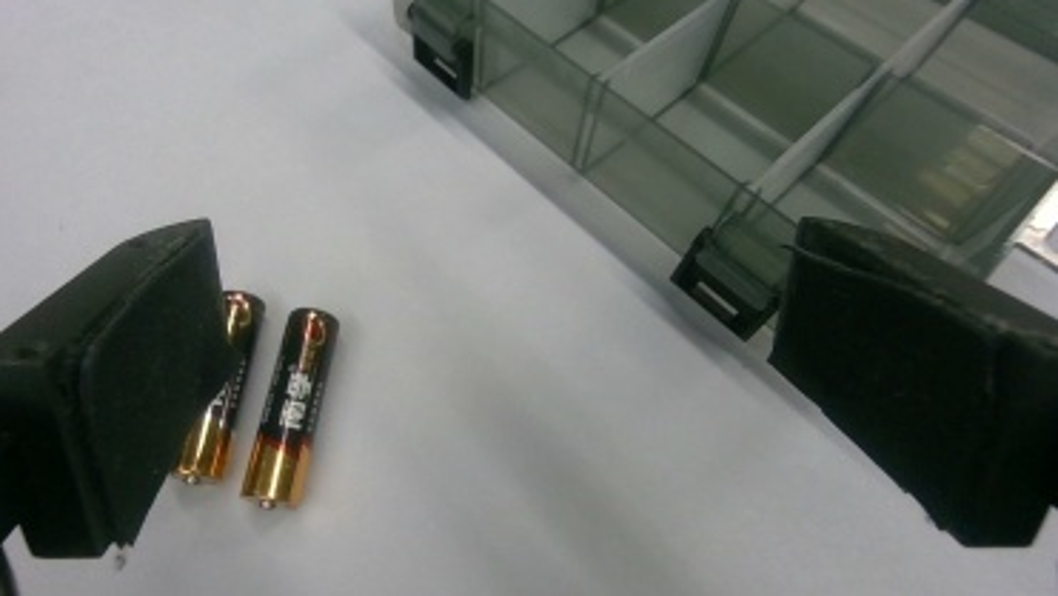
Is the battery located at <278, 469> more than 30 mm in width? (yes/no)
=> No.
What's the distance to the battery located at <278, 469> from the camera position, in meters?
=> 0.148 m.
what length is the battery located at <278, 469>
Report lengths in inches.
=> 2.0 in.
